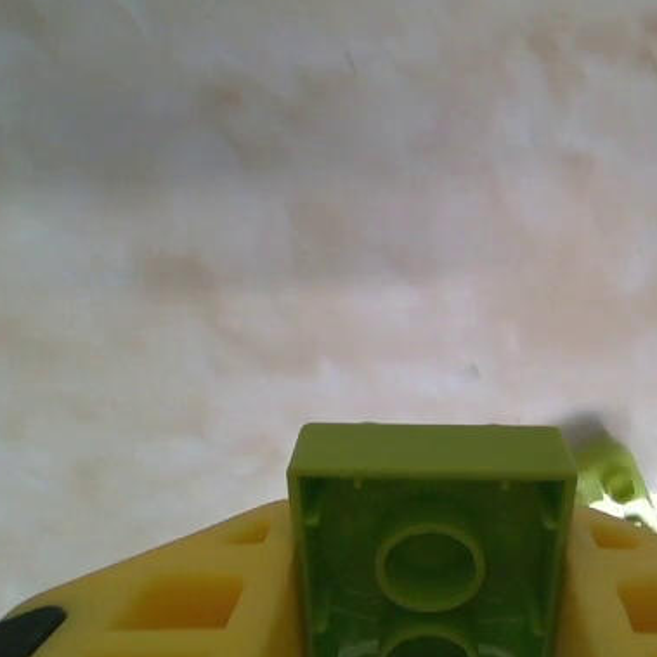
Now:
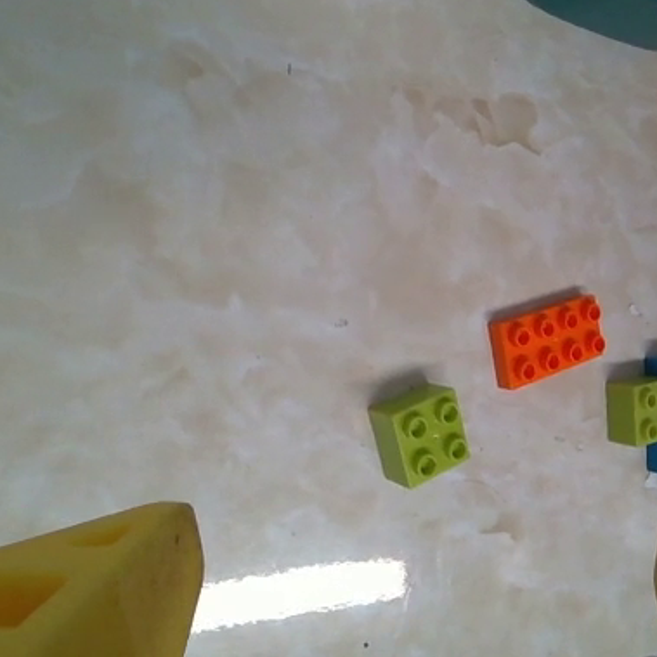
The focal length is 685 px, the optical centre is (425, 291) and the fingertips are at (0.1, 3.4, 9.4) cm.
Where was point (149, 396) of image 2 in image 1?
[246, 484]
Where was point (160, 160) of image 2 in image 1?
[208, 218]
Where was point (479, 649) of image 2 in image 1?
out of view
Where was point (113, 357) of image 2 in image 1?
[198, 450]
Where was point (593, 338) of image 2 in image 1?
out of view
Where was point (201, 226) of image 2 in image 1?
[271, 283]
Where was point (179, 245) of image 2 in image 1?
[248, 310]
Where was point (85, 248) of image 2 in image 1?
[141, 331]
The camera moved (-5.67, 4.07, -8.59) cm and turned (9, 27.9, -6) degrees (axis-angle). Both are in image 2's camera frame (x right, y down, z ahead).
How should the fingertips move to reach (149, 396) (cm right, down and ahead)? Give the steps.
Match in image 1: (246, 484)
Lens distortion: small
Without the rotation = (246, 484) rotated by (-9, -27.9, 6) degrees = (-277, 648)
Parallax in x = -277 - 149 = -426 px
Pixels from centre = -277 - 425 = -702 px
Depth = (focal length * move right - pixels from centre * move ahead) / parallax = (685 * (-5.67) - (-702) * (-8.59)) / (-426) = (-3883.95 - 6030.18) / (-426) = -9914.13 / (-426) = 23.3 cm
Right of the camera = (x - centre x) * depth / focal length = (149 - 425) * 23.3 / 685 = -9.4 cm
Down from the camera = (y - centre y) * depth / focal length = (396 - 291) * 23.3 / 685 = 3.6 cm
Offset = (right, down, depth) - fingertips = (-9.4, 3.6, 23.3) - (0.1, 3.4, 9.4) = (-9.5, 0.2, 13.9) cm
Would closing now pinch that exact spot? no
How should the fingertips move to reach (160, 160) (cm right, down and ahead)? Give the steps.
Match in image 1: (208, 218)
Lens distortion: small
Without the rotation = (208, 218) rotated by (-9, -27.9, 6) degrees = (-259, 270)
Parallax in x = -259 - 160 = -419 px
Pixels from centre = -259 - 425 = -684 px
Depth = (focal length * move right - pixels from centre * move ahead) / parallax = (685 * (-5.67) - (-684) * (-8.59)) / (-419) = (-3883.95 - 5875.56) / (-419) = -9759.51 / (-419) = 23.3 cm
Right of the camera = (x - centre x) * depth / focal length = (160 - 425) * 23.3 / 685 = -9.0 cm
Down from the camera = (y - centre y) * depth / focal length = (160 - 291) * 23.3 / 685 = -4.5 cm
Offset = (right, down, depth) - fingertips = (-9.0, -4.5, 23.3) - (0.1, 3.4, 9.4) = (-9.1, -7.9, 13.9) cm
Would closing now pinch that exact spot? no
